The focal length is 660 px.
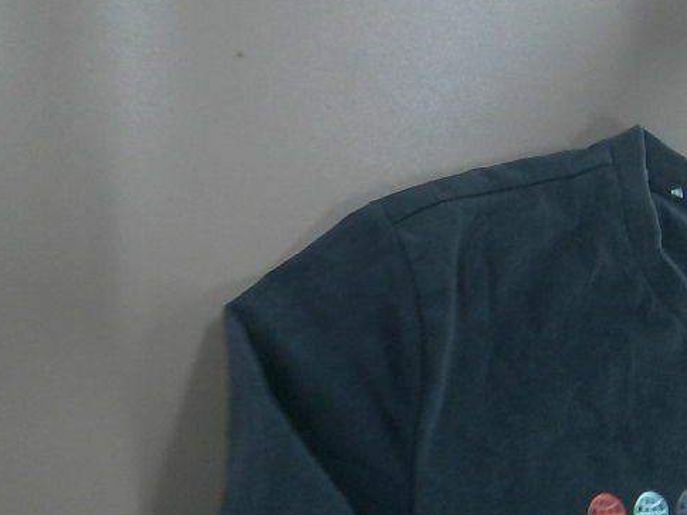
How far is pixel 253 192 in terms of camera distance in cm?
27.8

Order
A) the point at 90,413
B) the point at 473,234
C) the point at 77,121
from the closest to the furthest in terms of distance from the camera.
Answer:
the point at 90,413
the point at 77,121
the point at 473,234

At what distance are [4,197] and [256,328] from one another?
0.107 m

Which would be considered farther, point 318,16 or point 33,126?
point 318,16

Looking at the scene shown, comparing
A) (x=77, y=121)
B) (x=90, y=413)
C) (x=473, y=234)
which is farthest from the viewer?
(x=473, y=234)

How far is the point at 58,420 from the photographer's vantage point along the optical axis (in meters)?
0.237

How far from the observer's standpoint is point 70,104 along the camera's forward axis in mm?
266

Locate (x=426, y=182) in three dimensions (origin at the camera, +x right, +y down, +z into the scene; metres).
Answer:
(0.038, -0.034, 0.301)

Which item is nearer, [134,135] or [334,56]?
[134,135]

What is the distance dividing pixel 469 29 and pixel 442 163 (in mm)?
73

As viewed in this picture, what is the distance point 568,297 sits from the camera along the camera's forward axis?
30.0 centimetres

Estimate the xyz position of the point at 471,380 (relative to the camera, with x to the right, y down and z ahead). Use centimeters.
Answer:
(5.4, 5.2, 27.7)

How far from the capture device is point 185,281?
26.1 cm

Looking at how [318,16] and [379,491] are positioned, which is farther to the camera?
[318,16]

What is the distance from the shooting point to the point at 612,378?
297mm

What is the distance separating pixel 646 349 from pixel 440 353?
105 millimetres

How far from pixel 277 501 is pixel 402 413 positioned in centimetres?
6.0

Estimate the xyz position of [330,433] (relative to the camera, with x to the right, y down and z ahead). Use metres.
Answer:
(-0.005, 0.069, 0.254)

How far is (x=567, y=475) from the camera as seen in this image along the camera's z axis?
0.281 meters

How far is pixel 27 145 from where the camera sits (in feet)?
0.847

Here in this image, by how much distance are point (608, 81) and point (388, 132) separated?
0.415 feet

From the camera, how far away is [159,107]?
0.276m

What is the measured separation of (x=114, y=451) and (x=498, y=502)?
15.4 cm
